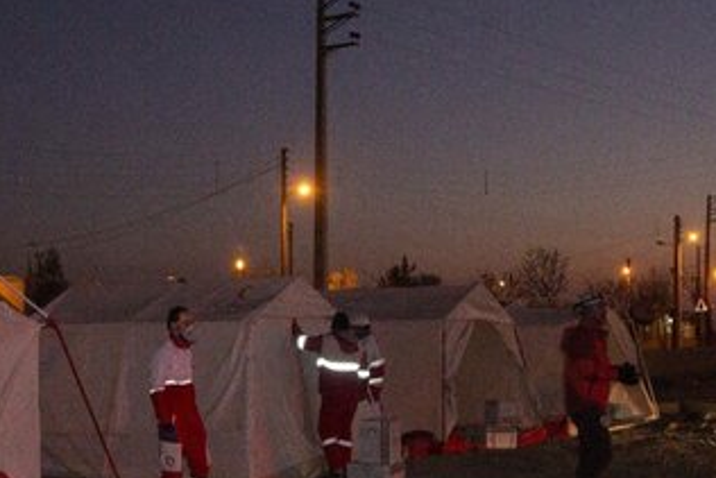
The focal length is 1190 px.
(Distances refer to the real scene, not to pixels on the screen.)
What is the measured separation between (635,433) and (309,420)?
6.29 metres

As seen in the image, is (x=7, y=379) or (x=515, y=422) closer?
(x=7, y=379)

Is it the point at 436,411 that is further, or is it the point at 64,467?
the point at 436,411

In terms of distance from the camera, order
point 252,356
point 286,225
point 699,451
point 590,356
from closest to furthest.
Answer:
point 590,356 < point 252,356 < point 699,451 < point 286,225

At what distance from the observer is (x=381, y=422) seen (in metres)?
11.4

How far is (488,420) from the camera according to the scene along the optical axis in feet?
52.3

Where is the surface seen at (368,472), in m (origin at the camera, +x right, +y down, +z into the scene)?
(0.09, 2.23, 11.36)

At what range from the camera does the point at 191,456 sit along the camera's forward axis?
30.1 feet

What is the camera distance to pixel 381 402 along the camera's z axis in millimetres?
13914

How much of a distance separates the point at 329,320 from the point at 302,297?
64 cm

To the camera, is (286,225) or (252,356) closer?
(252,356)

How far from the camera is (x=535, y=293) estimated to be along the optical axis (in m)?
66.8

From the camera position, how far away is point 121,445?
477 inches

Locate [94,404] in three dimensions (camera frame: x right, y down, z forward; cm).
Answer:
(-282, 178, 1248)

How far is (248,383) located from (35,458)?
2.34 meters

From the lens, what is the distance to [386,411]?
597 inches

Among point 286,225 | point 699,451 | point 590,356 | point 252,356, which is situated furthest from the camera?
point 286,225

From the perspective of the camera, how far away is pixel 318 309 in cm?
1320

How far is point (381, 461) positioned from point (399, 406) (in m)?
3.86

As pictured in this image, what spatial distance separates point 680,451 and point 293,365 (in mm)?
5173

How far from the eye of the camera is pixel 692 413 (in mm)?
19443

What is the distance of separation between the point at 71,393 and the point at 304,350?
103 inches

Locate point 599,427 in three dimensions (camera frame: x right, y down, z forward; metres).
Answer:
(1.93, 1.52, 9.80)
